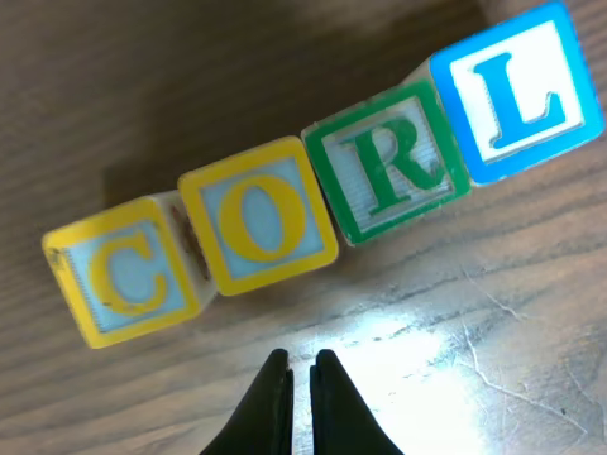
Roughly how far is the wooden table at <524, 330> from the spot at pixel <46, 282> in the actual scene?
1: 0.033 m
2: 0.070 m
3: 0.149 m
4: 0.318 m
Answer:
3
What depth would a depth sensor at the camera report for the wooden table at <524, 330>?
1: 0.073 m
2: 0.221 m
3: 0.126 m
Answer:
3
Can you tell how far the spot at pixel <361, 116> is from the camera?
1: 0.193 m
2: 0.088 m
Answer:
2
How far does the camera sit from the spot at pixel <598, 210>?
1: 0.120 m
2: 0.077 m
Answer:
1
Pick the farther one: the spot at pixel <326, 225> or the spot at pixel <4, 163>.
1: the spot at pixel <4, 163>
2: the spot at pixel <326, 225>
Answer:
1
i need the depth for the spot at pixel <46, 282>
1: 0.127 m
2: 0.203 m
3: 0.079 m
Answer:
1
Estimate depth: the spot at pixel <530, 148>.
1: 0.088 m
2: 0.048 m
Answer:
1
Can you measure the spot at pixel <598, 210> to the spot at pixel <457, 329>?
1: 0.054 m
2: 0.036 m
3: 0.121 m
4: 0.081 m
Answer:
1
